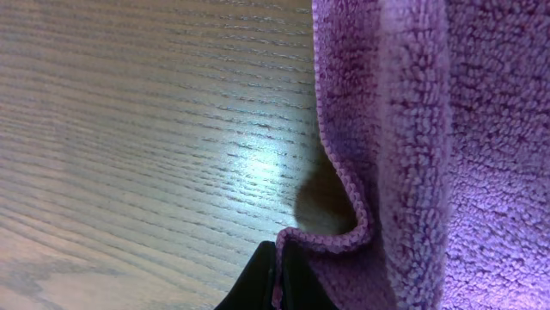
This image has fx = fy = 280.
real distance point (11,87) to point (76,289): 11.9 cm
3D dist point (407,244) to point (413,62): 5.4 cm
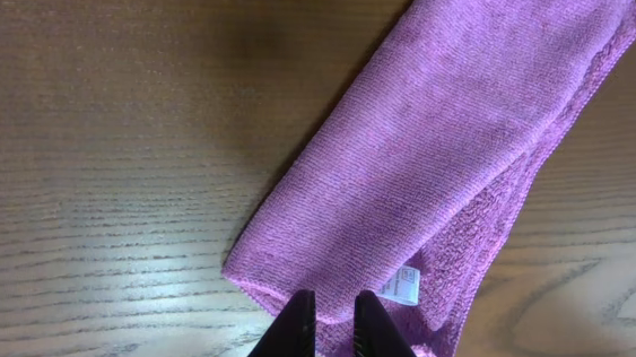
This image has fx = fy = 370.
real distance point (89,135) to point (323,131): 11.0 cm
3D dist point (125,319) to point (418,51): 20.4 cm
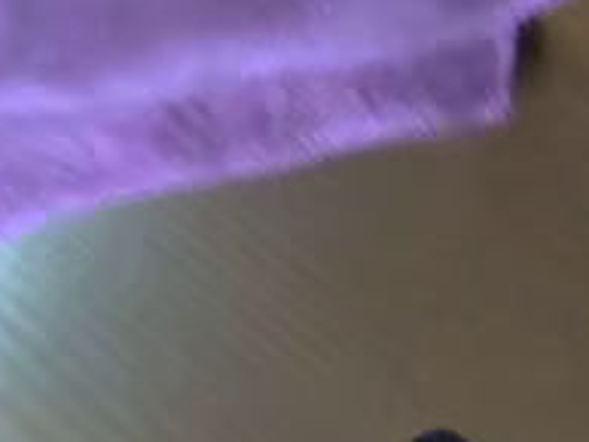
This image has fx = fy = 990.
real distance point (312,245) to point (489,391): 6.2 cm
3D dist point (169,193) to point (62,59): 4.6 cm
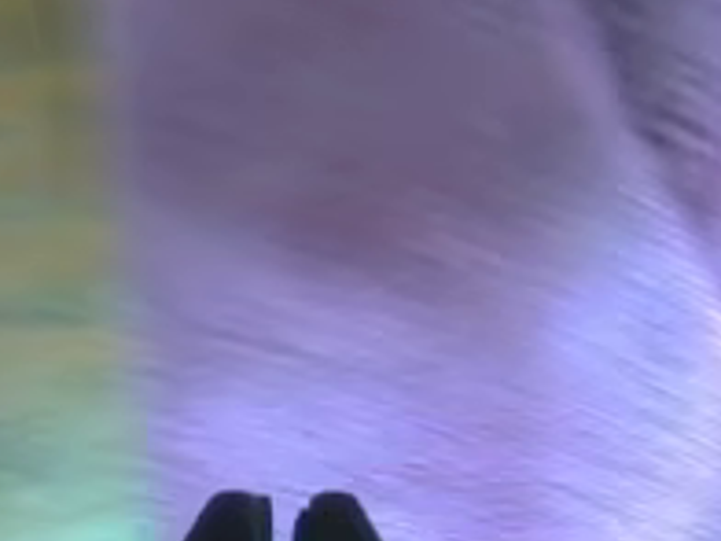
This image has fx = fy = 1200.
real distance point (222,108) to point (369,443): 4.9 cm
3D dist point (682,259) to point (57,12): 8.9 cm
